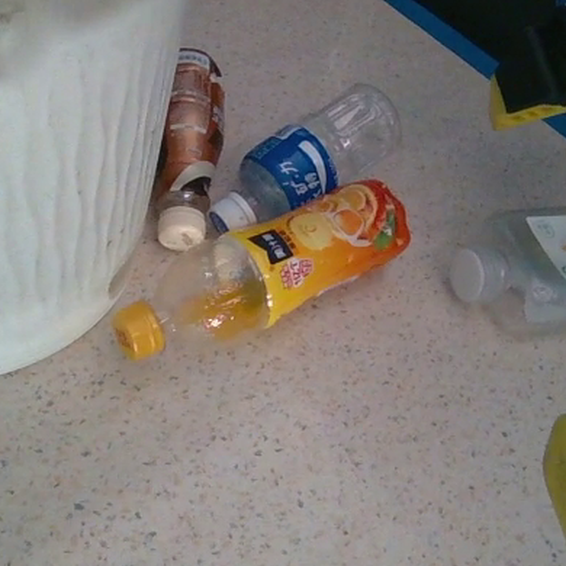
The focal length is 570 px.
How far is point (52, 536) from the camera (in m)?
0.27
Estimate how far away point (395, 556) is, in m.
0.29
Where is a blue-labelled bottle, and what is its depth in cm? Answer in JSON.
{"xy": [318, 154], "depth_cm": 40.0}
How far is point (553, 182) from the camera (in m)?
0.54
